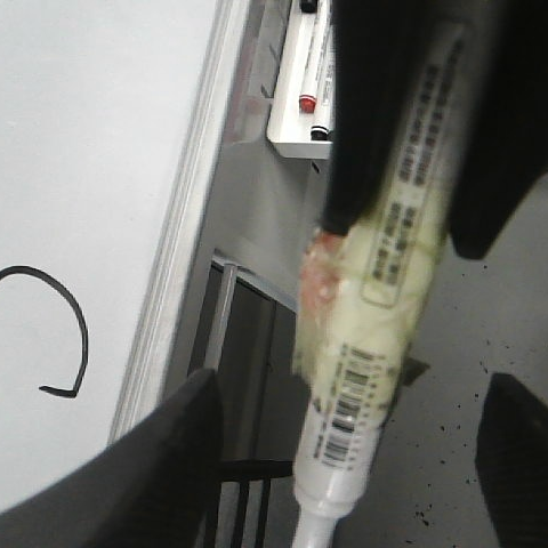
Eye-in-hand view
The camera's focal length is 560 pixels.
Question: Is the claim 'the whiteboard located at 94,79 is not on the right side of the photo' correct?
Answer: yes

Question: To move the whiteboard located at 94,79 toward the frame edge it is already nearest, should the wrist yaw left or right?
Answer: right

